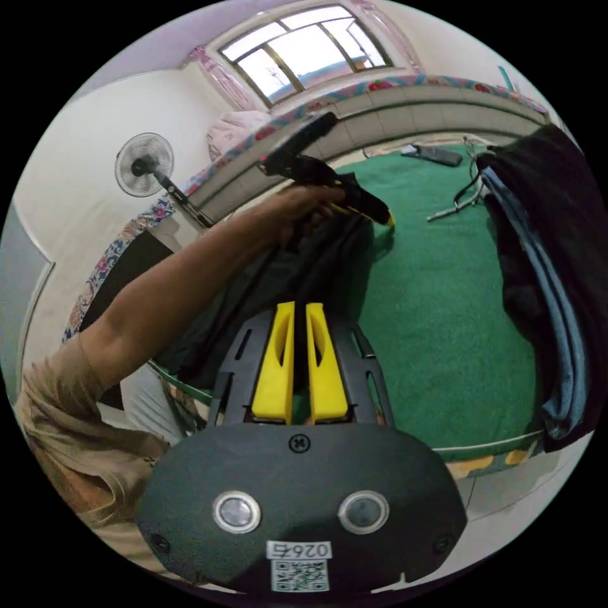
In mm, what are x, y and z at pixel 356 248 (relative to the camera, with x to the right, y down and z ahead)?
(107, -121, 344)

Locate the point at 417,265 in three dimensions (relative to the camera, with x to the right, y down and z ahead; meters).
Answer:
(0.189, -0.071, 0.257)

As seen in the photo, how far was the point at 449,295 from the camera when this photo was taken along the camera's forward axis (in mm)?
206

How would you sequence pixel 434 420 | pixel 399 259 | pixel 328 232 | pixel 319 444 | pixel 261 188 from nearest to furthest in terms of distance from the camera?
pixel 319 444, pixel 434 420, pixel 399 259, pixel 328 232, pixel 261 188

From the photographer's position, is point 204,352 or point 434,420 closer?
point 434,420

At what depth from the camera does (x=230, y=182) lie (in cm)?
132.6

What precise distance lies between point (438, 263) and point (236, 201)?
1.841 m

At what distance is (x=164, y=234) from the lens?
1.327m

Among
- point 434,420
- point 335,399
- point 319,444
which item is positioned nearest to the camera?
point 319,444

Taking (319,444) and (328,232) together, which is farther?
(328,232)

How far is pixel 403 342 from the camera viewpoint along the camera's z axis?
0.218 metres

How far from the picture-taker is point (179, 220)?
152.6cm

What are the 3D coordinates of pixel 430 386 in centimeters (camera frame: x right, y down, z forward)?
(15.5, 9.6, 17.3)

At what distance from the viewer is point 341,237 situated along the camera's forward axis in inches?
14.21

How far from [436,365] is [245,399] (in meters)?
0.226

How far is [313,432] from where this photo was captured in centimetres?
4.7

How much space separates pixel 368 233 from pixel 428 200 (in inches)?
6.97

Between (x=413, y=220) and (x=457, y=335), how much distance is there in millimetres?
250

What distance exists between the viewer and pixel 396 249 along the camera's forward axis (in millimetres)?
293

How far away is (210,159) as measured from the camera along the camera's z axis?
5.821 feet

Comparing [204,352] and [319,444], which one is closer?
[319,444]

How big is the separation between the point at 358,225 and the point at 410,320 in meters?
0.237

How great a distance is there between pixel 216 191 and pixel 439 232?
1883mm
